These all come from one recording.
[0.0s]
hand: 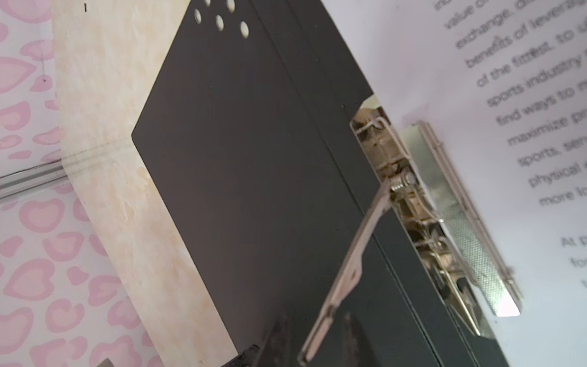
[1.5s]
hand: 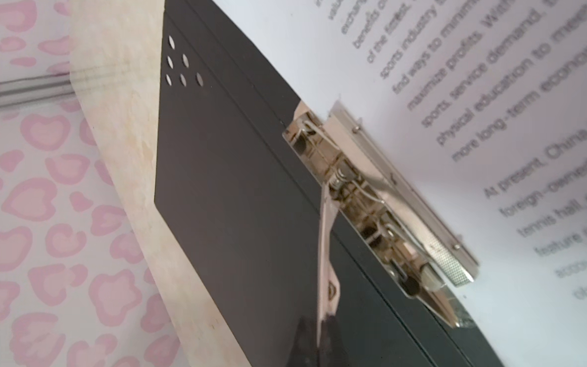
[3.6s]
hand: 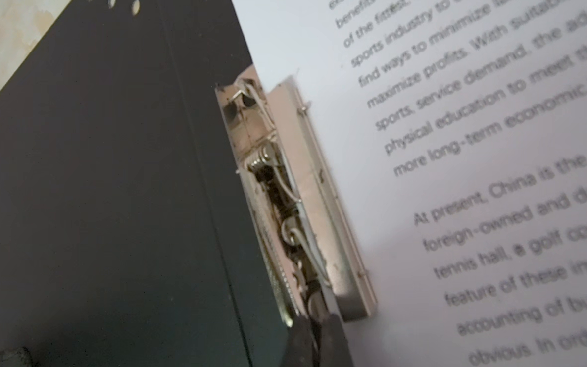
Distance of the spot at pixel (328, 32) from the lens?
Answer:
10.1 centimeters
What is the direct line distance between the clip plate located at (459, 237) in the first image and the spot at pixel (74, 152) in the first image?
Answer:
61.8 centimeters
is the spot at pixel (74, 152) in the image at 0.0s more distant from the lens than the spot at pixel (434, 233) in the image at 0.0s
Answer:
yes
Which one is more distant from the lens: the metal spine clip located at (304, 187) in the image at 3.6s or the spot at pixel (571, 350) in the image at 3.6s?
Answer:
the metal spine clip located at (304, 187) in the image at 3.6s
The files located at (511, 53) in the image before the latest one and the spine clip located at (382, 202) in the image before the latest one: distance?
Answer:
6.7 centimeters
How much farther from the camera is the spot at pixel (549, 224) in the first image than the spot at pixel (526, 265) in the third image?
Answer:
2.3 centimeters
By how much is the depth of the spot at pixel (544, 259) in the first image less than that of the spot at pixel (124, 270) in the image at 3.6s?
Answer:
6.0 centimeters
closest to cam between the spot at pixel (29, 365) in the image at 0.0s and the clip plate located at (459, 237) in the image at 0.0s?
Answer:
the clip plate located at (459, 237) in the image at 0.0s
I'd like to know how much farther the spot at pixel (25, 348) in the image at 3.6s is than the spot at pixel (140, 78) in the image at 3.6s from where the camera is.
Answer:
5.6 centimeters
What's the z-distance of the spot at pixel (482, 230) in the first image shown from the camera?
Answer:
11.5 centimeters
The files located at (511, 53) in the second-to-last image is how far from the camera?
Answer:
8.0 centimeters
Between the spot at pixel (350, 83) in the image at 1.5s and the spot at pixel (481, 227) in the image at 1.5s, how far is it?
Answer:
6.5 centimeters
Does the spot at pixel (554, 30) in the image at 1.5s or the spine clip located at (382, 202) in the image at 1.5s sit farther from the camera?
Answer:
the spine clip located at (382, 202) in the image at 1.5s
